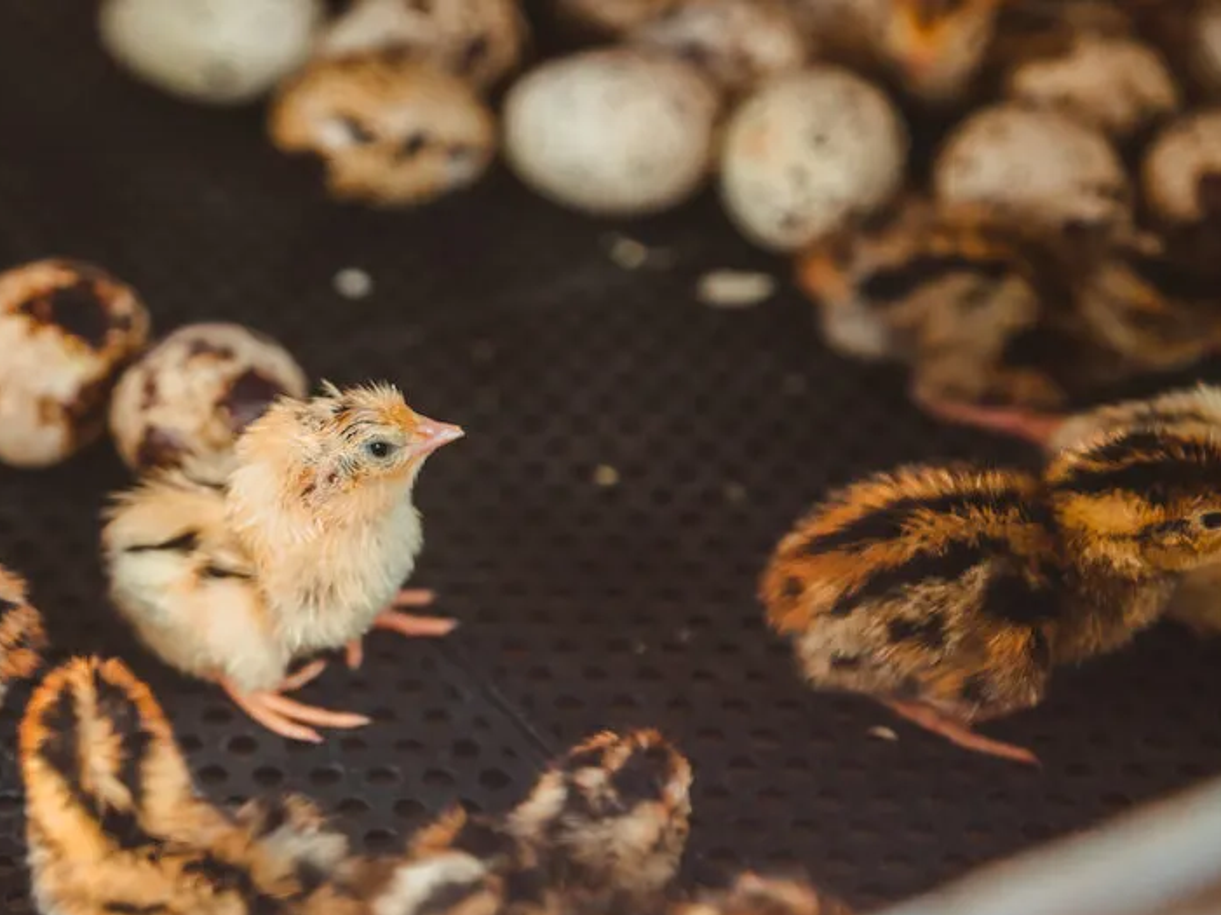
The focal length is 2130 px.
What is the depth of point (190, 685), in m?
0.281
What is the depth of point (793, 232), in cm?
33.1
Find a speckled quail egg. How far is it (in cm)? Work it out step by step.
Position in the image: (612, 131)
Opposite edges: (504, 131), (713, 129)
Size in pixels = sqrt((713 - 504)^2 + (131 - 129)^2) = 209 px
Physical size ≈ 3.3 cm
Depth = focal length * physical size / size in pixels = 2130 * 3.3 / 209 = 33.6 cm
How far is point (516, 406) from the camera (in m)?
0.317
